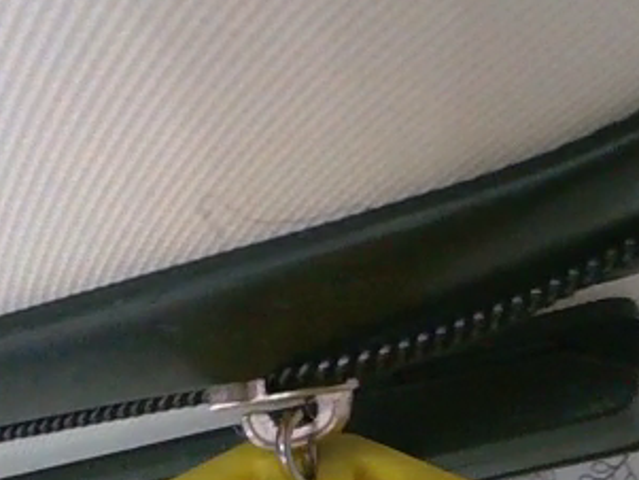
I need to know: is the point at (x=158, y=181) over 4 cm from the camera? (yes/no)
Yes.
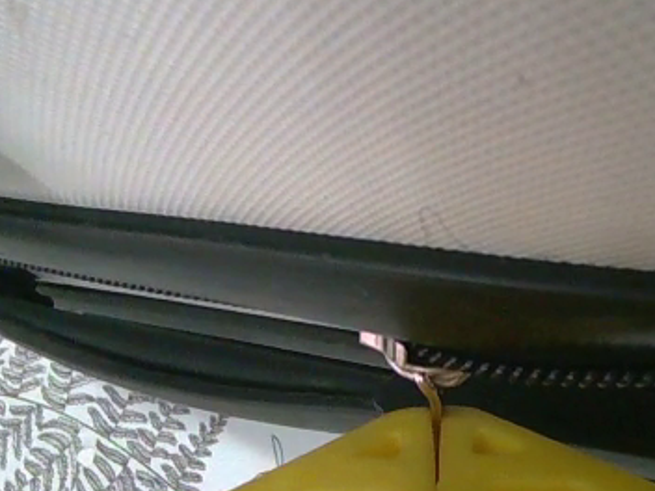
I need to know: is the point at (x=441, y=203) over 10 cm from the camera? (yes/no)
No.
